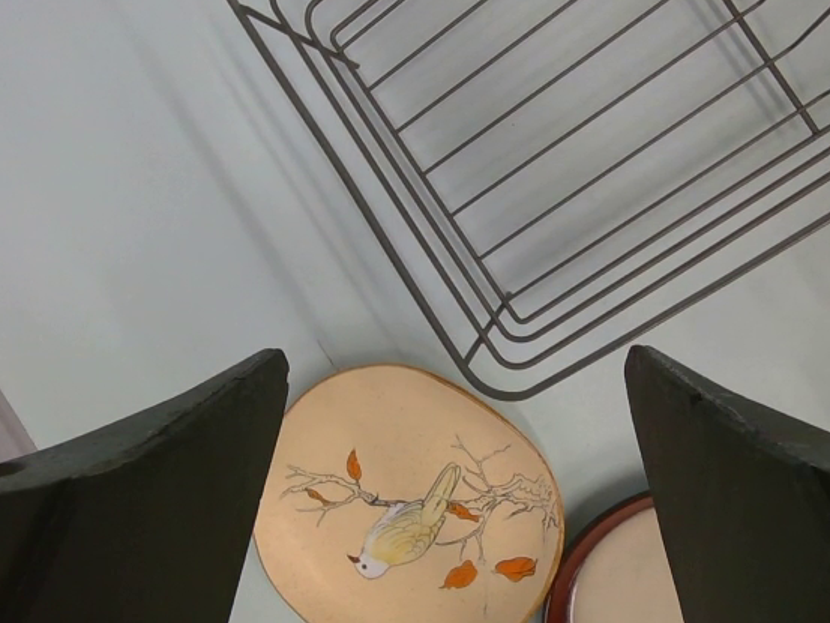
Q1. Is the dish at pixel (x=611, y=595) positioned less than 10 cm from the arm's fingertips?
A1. no

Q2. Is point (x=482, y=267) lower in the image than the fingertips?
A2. no

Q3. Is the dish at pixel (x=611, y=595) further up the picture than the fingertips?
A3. no

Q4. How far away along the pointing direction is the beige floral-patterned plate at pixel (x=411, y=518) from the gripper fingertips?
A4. 5.0 cm

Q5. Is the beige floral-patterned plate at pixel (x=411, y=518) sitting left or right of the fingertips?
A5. left

